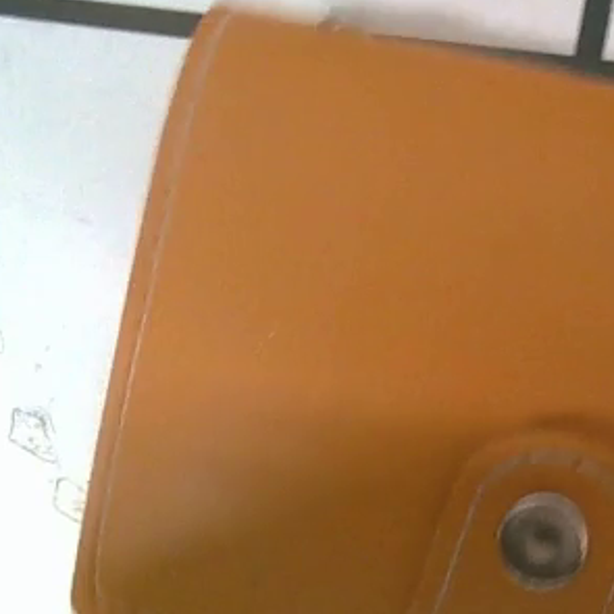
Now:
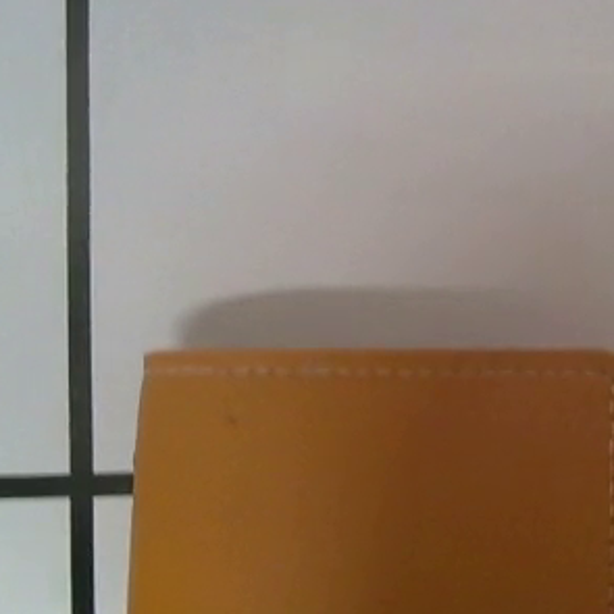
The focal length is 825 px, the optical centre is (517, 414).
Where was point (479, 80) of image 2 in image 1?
out of view
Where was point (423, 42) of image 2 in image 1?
out of view
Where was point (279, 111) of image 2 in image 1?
out of view
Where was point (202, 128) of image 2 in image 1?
out of view
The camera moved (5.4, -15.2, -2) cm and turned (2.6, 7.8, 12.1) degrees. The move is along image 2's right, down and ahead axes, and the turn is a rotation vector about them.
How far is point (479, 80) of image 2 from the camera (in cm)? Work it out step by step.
Same point in image 1: out of view, so can't triangulate
Depth: about 13.6 cm
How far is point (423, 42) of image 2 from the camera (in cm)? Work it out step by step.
Same point in image 1: out of view, so can't triangulate
Depth: about 13.7 cm
